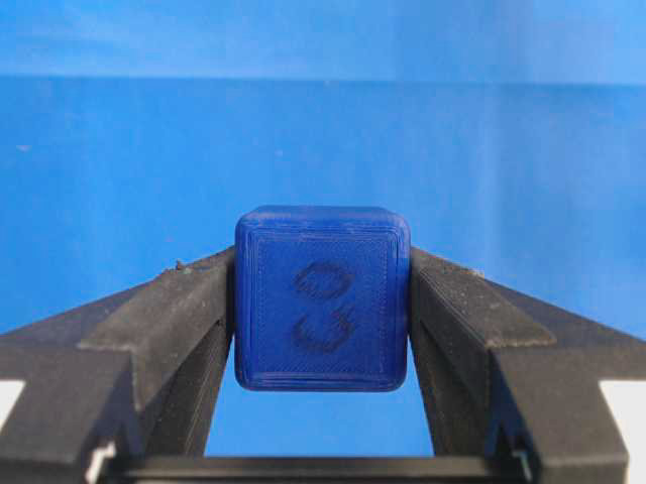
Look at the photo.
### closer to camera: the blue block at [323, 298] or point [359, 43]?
The blue block at [323, 298].

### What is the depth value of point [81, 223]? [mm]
About 347 mm.

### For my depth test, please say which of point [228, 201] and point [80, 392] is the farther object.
Point [228, 201].

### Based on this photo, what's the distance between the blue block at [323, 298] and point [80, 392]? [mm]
About 61 mm.

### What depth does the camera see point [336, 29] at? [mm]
About 336 mm.

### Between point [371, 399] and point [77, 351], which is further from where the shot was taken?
Point [371, 399].

